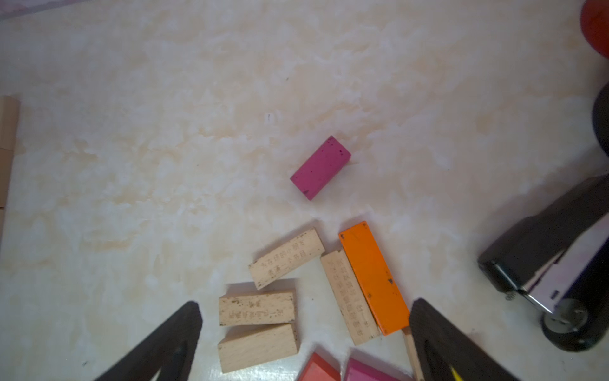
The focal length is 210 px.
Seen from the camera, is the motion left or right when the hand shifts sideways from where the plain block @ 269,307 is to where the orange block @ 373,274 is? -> right
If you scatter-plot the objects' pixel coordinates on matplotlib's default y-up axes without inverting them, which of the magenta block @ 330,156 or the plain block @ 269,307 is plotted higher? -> the plain block
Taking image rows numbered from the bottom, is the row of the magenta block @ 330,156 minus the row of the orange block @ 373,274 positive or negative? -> positive
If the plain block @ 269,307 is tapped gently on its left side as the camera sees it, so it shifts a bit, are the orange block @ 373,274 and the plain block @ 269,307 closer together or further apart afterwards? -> closer together
